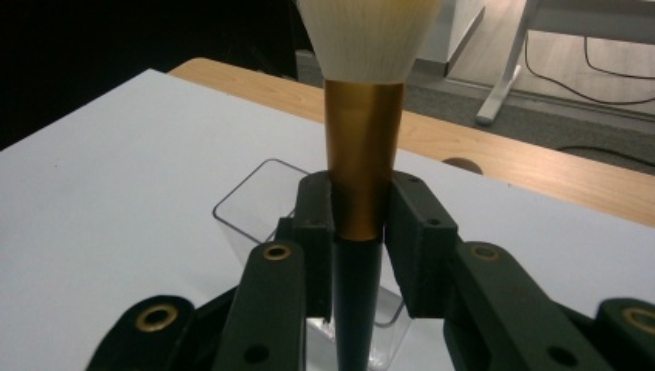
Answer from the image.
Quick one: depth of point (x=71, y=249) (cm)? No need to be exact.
approx. 33 centimetres
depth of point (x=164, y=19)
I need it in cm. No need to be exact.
approx. 116 centimetres
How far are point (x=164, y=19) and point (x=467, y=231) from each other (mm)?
approx. 1259 millimetres
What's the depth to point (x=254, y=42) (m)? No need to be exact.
approx. 1.48 metres
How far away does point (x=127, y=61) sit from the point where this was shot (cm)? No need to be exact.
approx. 109 centimetres
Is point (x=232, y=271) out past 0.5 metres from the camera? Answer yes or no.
no
